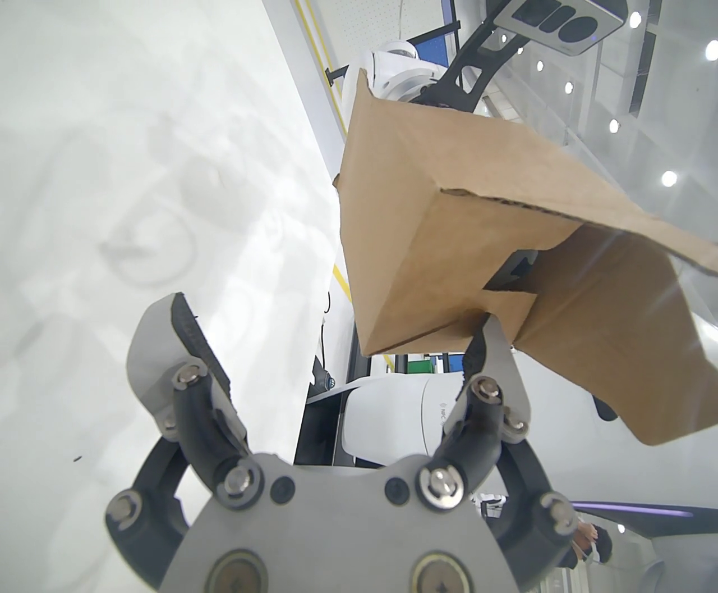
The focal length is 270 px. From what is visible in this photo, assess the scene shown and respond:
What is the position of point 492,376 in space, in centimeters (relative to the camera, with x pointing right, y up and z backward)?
(5.0, -2.5, -8.8)

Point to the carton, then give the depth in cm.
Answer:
[449, 253], 8.3 cm

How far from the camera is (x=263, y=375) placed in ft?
1.108

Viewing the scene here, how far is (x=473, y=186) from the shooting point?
2.81 inches

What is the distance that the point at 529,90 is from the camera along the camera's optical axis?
4609 mm

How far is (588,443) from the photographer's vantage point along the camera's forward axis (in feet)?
1.000

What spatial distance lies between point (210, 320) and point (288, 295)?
0.522 ft

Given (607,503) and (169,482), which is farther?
(607,503)

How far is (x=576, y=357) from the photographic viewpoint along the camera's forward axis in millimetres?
99

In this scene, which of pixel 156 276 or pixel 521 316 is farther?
pixel 156 276

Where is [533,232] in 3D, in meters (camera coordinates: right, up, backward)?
(0.058, 0.021, -0.080)

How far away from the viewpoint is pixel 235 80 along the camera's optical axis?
334mm

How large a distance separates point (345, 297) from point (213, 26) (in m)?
2.033

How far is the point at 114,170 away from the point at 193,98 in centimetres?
13.8

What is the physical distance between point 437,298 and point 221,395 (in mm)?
80

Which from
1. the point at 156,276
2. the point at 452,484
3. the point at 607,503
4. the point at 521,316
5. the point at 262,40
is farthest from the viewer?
the point at 262,40

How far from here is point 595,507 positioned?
0.981ft

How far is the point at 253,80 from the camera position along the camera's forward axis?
0.372 meters
